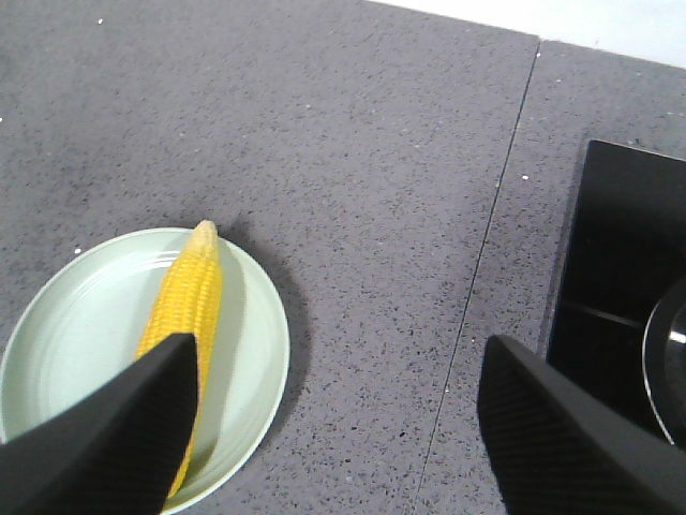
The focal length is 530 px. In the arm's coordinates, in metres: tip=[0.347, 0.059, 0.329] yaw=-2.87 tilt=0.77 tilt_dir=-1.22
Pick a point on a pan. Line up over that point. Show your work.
Pan: pixel (667, 370)
Spot straight below the gripper: (367, 433)
Gap right in the image ~ 0.197 m
Gap up in the image ~ 0.040 m
Image right, in the arm's axes = (cos(yaw), sin(yaw)) = (cos(-2.87), sin(-2.87)) = (-0.963, -0.268)
Image up, in the arm's axes = (-sin(yaw), cos(yaw)) = (0.268, -0.963)
Move = gap right * image right + gap up * image up = 0.197 * (-0.963, -0.268) + 0.040 * (0.268, -0.963) = (-0.179, -0.091) m
New position = tip + move = (0.347, 0.059) + (-0.179, -0.091) = (0.168, -0.032) m
Length of the move = sqrt((-0.179)**2 + (-0.091)**2) = 0.201 m
Lined up to begin with (within 0.02 m)? 0.201 >= 0.02, so no
